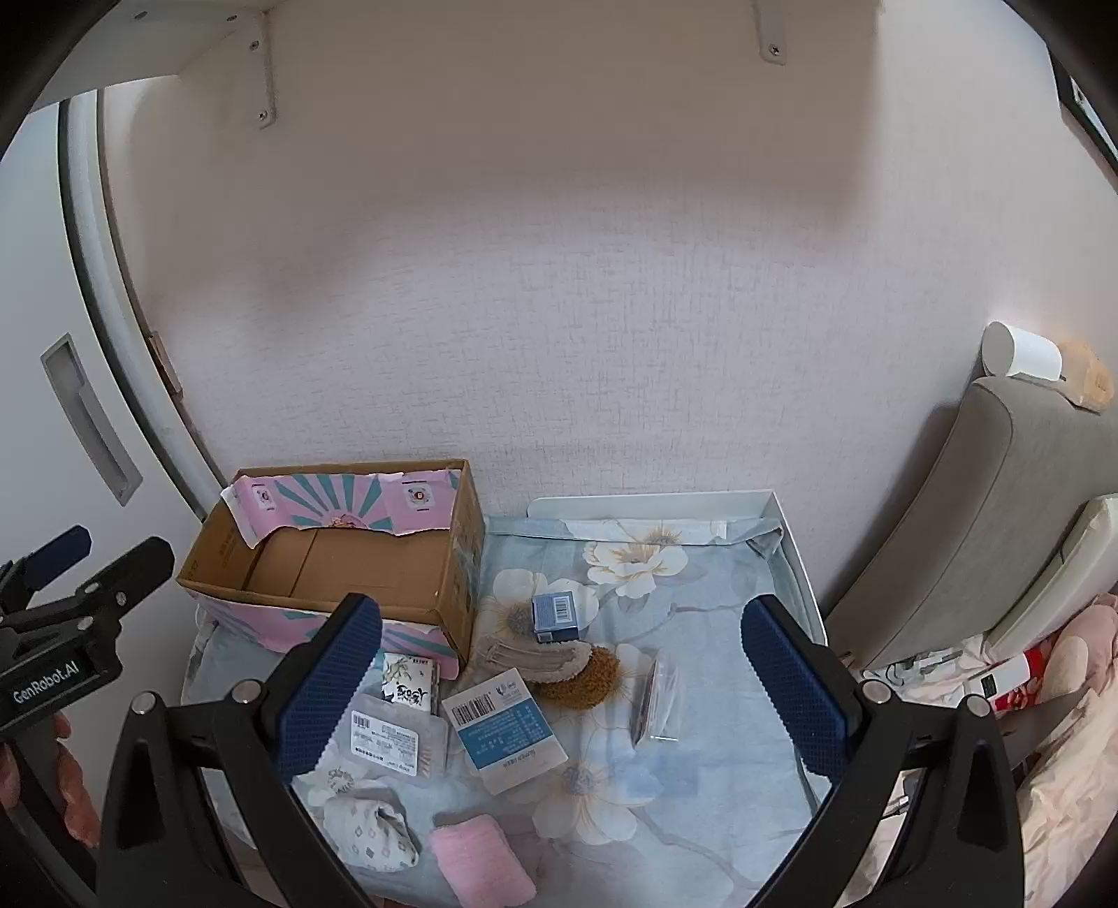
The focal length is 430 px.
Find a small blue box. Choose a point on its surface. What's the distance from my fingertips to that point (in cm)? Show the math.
Where the fingertips would meet: pixel (565, 589), depth ≈ 12.9 cm
Small blue box: pixel (557, 615), depth ≈ 35.1 cm
Ahead = object depth - fingertip depth = 35.1 - 12.9 = 22.2 cm
Right of the fingertips ≈ -0.5 cm
Down from the fingertips ≈ 8.7 cm
Total distance = sqrt(ahead^2 + right^2 + down^2) = sqrt(22.2^2 + (-0.5)^2 + 8.7^2) = 23.8 cm
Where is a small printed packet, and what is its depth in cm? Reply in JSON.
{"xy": [409, 682], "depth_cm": 31.7}
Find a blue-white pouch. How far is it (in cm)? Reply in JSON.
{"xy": [507, 730], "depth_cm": 28.1}
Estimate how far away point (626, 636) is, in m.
0.361
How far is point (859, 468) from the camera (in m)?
0.397
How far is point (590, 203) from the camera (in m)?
0.246
